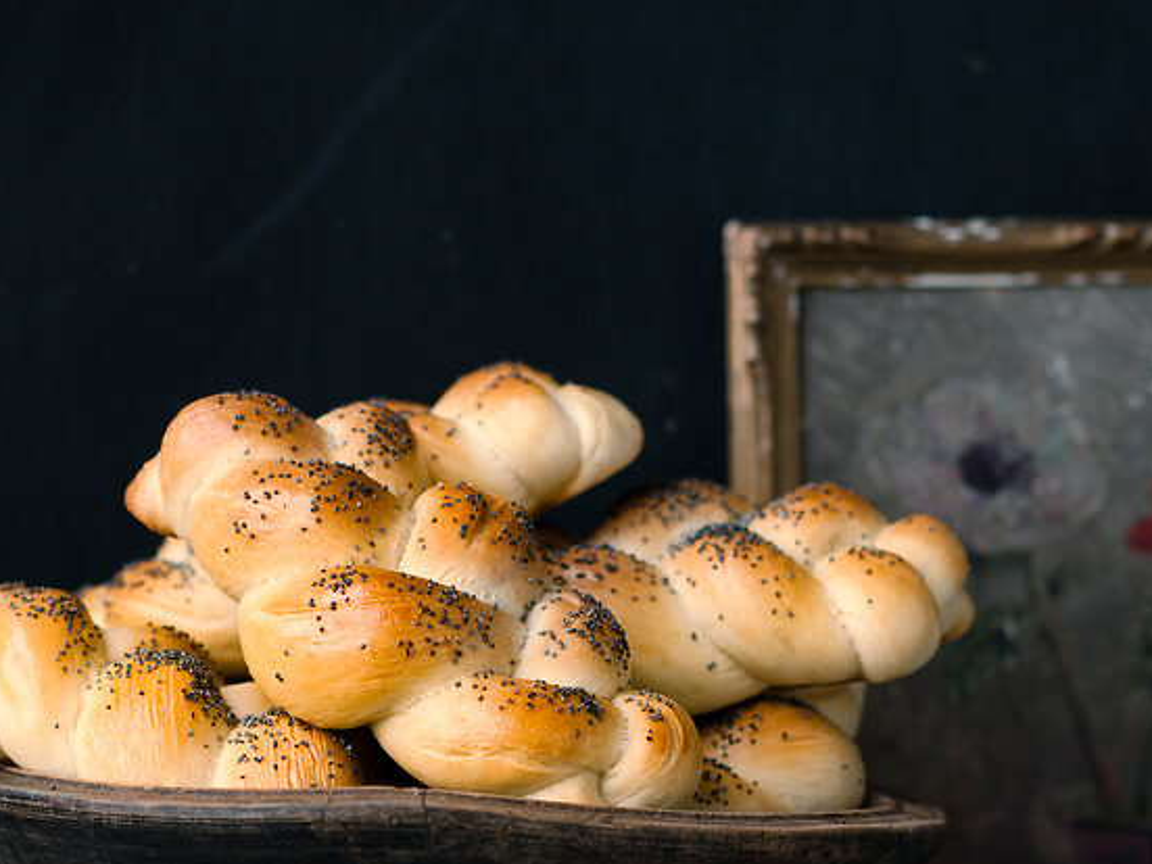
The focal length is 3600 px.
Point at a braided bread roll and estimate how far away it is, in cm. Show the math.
Pixel: (433, 635)
Edges: (193, 493), (689, 787)
Apparent size = sqrt((689 - 193)^2 + (787 - 493)^2) = 577 px
Real size: about 15.3 cm
Distance = focal length * real size / apparent size = 3600 * 15.3 / 577 = 95.5 cm
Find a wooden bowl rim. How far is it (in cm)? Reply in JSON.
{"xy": [389, 802], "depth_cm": 91.9}
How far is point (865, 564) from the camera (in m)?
1.017
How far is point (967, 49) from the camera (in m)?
1.221
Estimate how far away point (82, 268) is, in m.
1.163
